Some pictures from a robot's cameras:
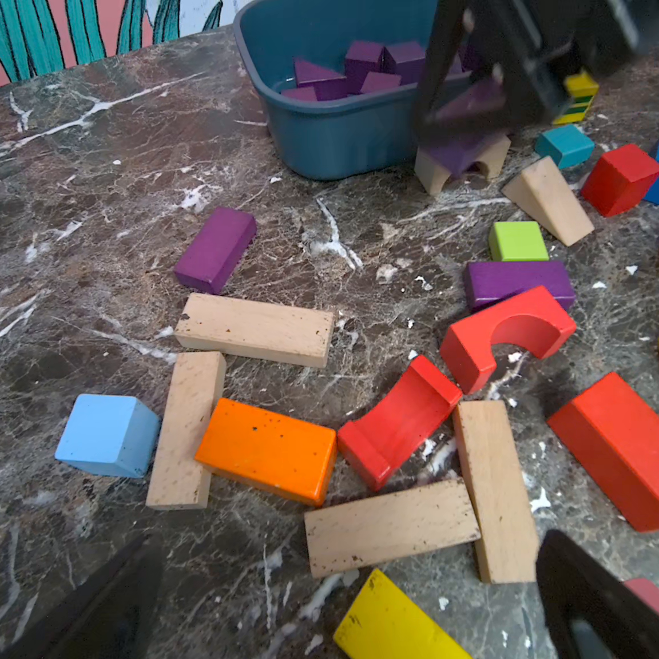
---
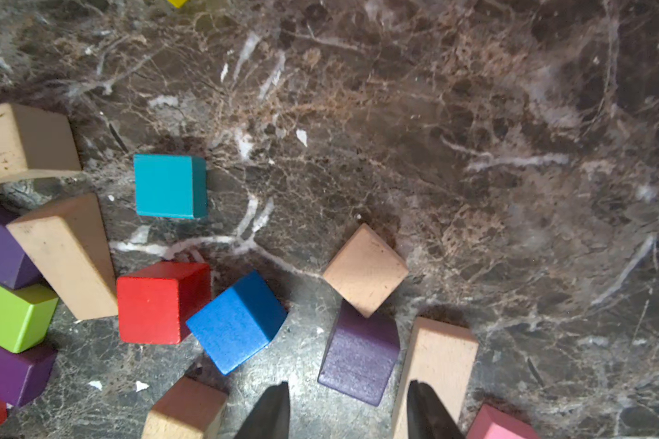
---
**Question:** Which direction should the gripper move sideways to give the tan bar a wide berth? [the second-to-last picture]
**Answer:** right

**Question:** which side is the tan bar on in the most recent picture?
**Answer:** right

